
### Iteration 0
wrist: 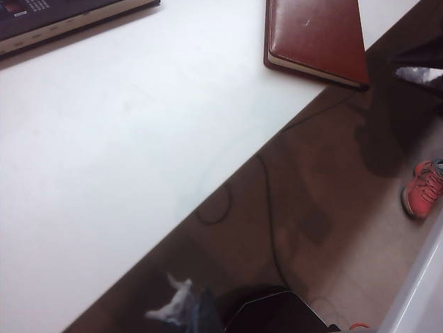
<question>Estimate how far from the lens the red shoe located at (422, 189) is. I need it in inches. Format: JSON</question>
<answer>{"result_in": 49.9}</answer>

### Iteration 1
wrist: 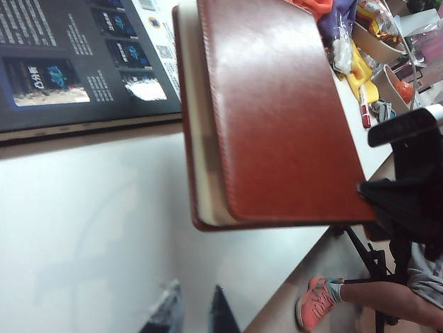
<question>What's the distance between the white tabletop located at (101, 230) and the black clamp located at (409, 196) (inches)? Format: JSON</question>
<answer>{"result_in": 10.5}</answer>
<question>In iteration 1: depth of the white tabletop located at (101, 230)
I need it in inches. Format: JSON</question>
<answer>{"result_in": 10.5}</answer>
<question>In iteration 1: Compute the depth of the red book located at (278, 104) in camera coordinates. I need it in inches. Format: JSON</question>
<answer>{"result_in": 9.4}</answer>
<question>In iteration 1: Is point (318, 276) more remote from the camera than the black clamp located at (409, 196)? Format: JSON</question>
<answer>{"result": true}</answer>
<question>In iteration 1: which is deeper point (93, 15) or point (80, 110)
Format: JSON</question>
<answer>{"result": "point (93, 15)"}</answer>
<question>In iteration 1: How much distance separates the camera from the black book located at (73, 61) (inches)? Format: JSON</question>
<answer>{"result_in": 11.2}</answer>
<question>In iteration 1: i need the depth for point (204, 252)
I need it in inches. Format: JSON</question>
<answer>{"result_in": 12.7}</answer>
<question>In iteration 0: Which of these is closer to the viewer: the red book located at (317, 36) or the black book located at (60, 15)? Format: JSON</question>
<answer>{"result": "black book"}</answer>
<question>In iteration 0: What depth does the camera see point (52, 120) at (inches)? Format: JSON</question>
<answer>{"result_in": 12.2}</answer>
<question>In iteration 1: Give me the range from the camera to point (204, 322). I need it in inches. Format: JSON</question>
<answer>{"result_in": 11.5}</answer>
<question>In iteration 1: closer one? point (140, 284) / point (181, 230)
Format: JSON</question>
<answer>{"result": "point (140, 284)"}</answer>
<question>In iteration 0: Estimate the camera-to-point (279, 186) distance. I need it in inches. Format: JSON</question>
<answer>{"result_in": 47.8}</answer>
